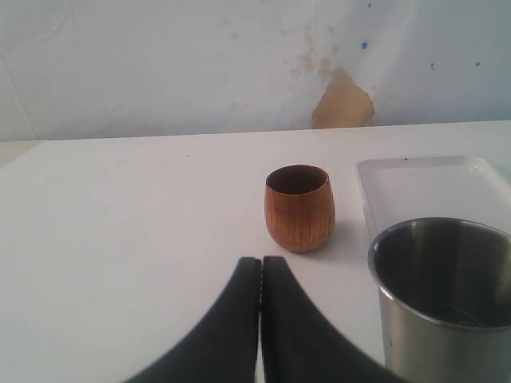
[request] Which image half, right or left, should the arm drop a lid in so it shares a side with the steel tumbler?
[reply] right
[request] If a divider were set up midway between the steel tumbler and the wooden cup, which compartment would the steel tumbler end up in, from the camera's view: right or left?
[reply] right
